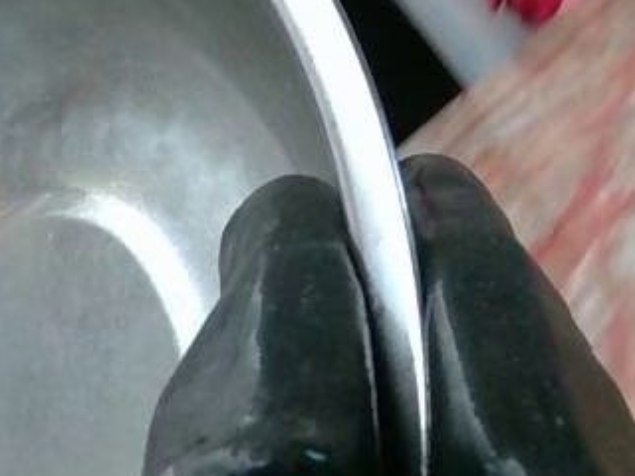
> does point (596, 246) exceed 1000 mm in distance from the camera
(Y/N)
N
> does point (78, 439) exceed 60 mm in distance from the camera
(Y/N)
Y
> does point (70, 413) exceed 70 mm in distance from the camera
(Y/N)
Y
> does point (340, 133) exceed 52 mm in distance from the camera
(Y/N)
Y
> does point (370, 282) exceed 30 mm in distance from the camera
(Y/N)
Y
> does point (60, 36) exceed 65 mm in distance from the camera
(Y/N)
Y
